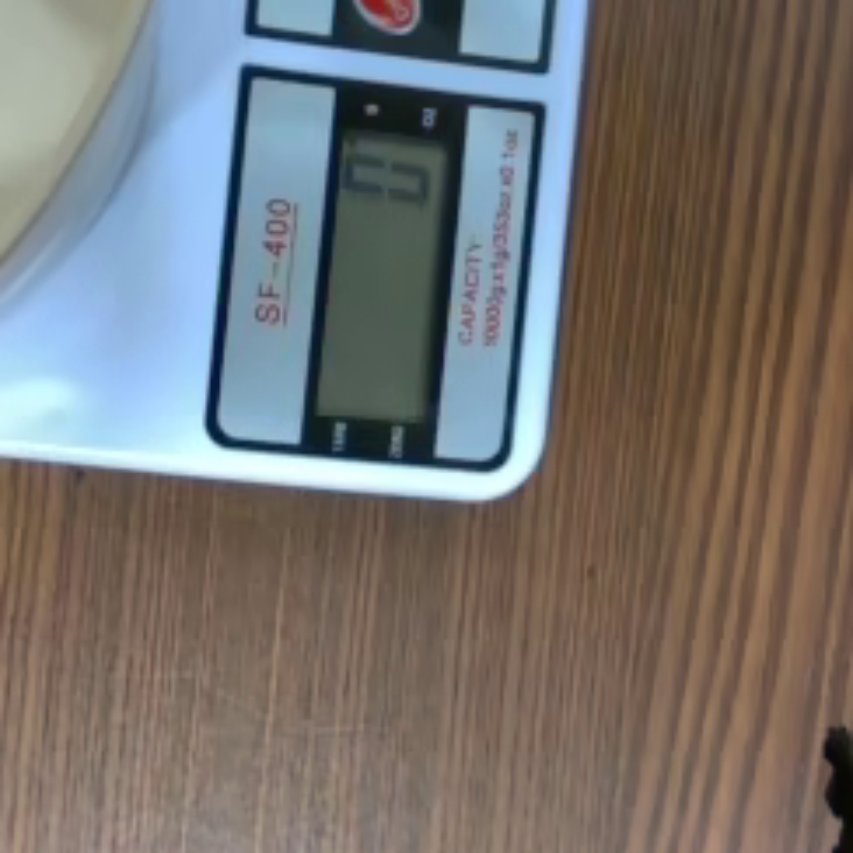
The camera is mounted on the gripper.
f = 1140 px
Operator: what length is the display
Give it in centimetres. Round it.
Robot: About 5 cm.
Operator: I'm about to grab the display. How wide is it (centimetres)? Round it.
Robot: About 2 cm.
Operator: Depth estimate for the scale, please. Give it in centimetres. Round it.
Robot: About 20 cm.
